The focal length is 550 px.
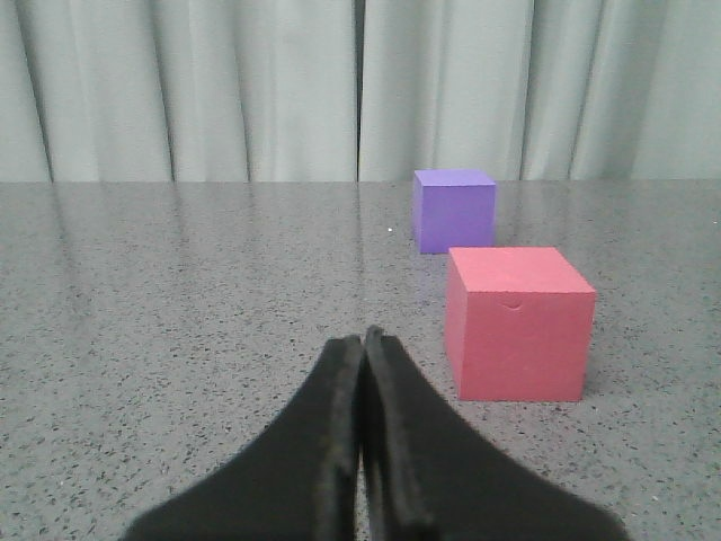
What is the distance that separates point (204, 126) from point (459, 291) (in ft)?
1.67

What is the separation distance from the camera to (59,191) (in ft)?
2.22

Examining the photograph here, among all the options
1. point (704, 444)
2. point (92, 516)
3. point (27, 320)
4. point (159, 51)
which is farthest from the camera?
point (159, 51)

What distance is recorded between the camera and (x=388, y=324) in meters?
0.35

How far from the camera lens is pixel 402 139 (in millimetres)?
713

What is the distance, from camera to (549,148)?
0.70 m

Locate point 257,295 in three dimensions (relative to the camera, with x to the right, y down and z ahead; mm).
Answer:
(-74, 36, 392)

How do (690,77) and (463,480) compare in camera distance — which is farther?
(690,77)

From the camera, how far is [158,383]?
0.29 meters

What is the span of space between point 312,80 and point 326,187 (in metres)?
0.13

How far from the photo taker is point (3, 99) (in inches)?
26.37

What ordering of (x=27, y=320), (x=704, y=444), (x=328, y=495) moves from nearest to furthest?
(x=328, y=495) → (x=704, y=444) → (x=27, y=320)

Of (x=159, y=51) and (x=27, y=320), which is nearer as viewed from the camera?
(x=27, y=320)

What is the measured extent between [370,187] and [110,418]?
0.47 m

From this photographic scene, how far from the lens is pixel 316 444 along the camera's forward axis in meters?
0.07

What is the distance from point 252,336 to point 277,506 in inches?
11.11

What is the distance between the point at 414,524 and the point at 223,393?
239mm

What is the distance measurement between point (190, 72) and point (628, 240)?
52.7 cm

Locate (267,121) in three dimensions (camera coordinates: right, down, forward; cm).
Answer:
(-11.9, -15.8, 70.3)

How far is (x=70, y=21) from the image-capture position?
64.8cm

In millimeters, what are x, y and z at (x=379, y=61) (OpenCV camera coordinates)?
(21, -221, 666)

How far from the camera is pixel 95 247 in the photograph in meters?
0.49

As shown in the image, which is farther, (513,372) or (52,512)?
(513,372)
